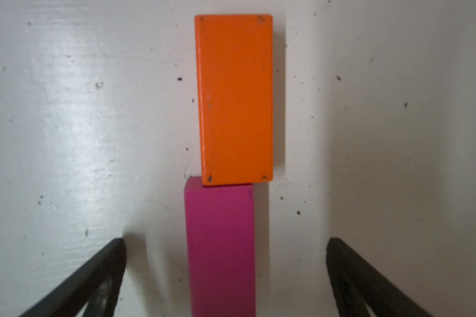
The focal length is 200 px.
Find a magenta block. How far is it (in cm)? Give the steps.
Position in the image: (220, 250)
Opposite edges: (187, 250), (255, 248)
Apparent size = √((255 - 187)² + (250 - 248)²) = 68 px
Physical size ≈ 2.9 cm
Depth = focal length × physical size / apparent size = 200 × 2.9 / 68 = 8.5 cm
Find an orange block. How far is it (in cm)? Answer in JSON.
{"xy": [234, 99], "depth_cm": 8.0}
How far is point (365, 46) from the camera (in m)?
0.095
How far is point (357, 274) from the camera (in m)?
0.077
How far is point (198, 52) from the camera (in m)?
0.076
